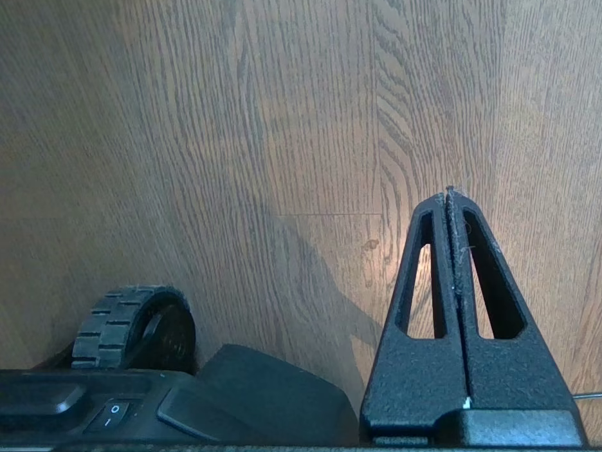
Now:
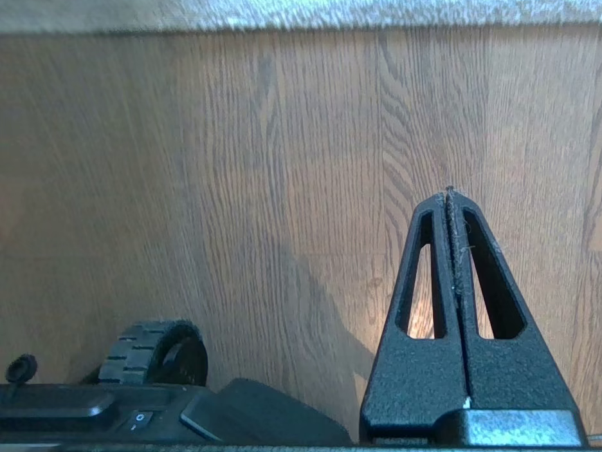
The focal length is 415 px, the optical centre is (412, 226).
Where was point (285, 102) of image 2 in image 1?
[256, 35]
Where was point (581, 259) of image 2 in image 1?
[601, 220]
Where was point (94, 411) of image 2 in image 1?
[62, 407]
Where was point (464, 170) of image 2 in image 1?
[473, 120]
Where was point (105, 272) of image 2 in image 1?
[71, 234]
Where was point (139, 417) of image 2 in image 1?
[115, 409]
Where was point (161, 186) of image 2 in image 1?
[119, 138]
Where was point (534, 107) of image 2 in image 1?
[561, 42]
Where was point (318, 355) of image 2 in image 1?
[312, 318]
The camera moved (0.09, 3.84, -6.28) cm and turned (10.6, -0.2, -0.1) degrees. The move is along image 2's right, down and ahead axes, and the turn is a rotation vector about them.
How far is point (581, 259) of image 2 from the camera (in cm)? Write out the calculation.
In image 1: (601, 220)
Lens distortion: small
Corrected for the turn = (601, 220) rotated by (-10.6, 0.2, 0.1) degrees = (605, 298)
Disparity in y = 298 − 259 = 39 px
Pixels from centre = 298 − 226 = 72 px
Depth = (focal length × move down − pixels from centre × move ahead) / disparity = (415 × 3.84 − 72 × (-6.28)) / 39 = (1593.6 − (-452.16)) / 39 = 2045.76 / 39 = 52.5 cm
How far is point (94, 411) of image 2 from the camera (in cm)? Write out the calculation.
In image 1: (62, 407)
Lens distortion: small
Corrected for the turn = (62, 407) rotated by (-10.6, 0.2, 0.1) degrees = (27, 506)
Disparity in y = 506 − 411 = 95 px
Pixels from centre = 506 − 226 = 280 px
Depth = (focal length × move down − pixels from centre × move ahead) / disparity = (415 × 3.84 − 280 × (-6.28)) / 95 = (1593.6 − (-1758.4)) / 95 = 3352 / 95 = 35.3 cm
